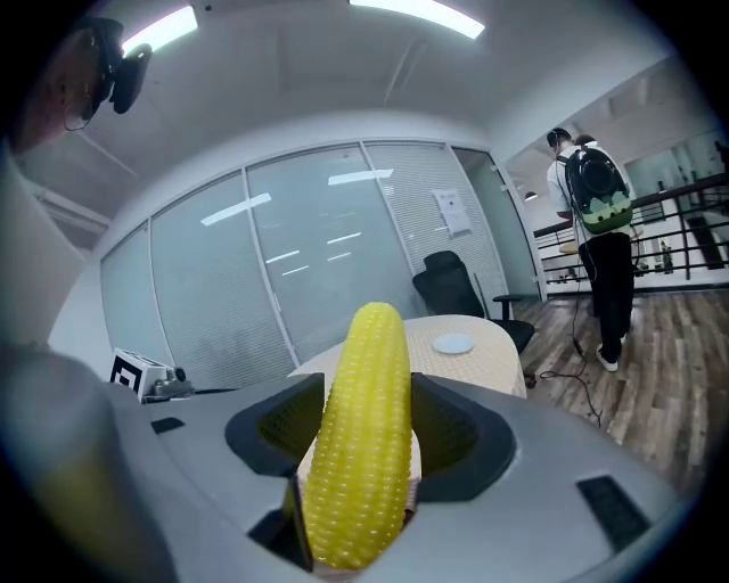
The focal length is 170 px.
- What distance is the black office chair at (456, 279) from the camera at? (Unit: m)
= 1.31
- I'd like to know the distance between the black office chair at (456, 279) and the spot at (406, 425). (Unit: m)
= 1.43
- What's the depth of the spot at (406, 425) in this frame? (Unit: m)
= 0.08
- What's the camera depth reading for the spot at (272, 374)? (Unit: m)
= 1.08
